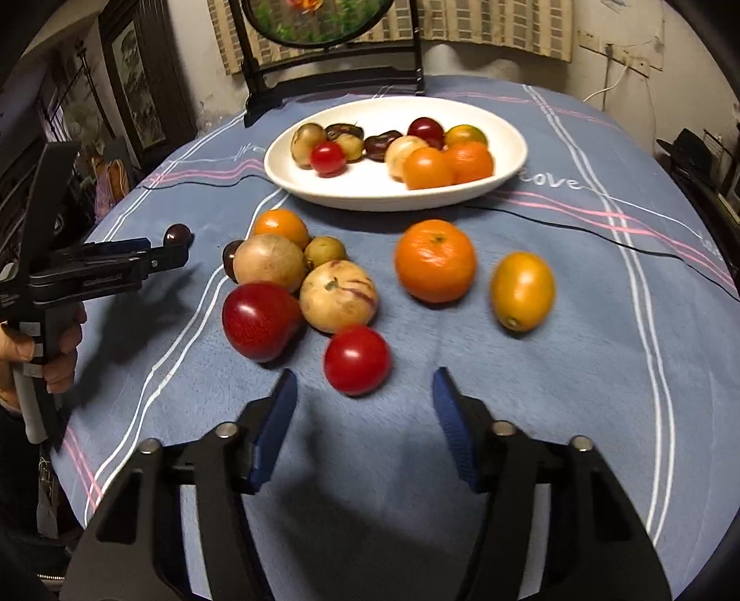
Straight-line distance, the red apple-like fruit @ (x=260, y=315) to the small red tomato @ (x=358, y=355): 5 centimeters.
The small red tomato @ (x=358, y=355) is approximately 3 centimeters in width.
The depth at the red apple-like fruit @ (x=260, y=315) is 12 centimeters.
